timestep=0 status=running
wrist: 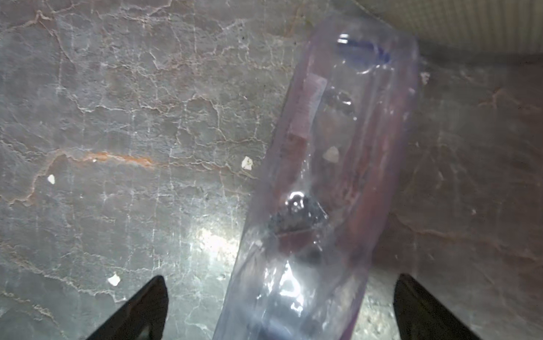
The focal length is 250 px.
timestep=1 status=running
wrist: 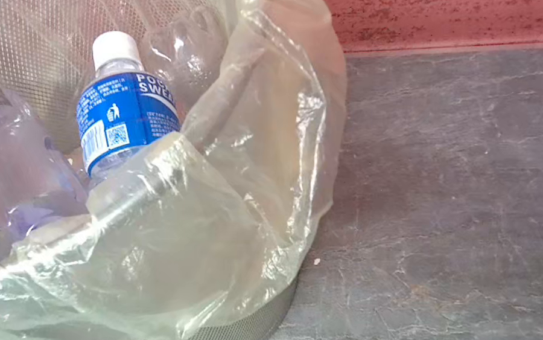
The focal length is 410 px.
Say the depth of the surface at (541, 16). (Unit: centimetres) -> 52.2 centimetres
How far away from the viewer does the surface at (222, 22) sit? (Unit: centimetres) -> 29.2 centimetres
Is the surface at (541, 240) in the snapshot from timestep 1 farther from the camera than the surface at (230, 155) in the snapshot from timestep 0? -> yep
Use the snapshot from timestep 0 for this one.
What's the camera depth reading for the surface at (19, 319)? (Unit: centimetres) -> 19.0 centimetres
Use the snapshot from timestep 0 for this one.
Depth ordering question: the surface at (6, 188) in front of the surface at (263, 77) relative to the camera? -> nope
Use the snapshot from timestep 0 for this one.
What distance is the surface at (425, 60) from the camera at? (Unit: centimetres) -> 12.1 centimetres
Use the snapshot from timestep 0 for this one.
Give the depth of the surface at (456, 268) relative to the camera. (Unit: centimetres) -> 12.5 centimetres
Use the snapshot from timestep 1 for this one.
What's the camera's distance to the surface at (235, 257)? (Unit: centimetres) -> 17.4 centimetres
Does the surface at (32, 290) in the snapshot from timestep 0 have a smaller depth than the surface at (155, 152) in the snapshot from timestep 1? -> nope
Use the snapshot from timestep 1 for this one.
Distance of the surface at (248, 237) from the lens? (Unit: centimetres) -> 17.3 centimetres
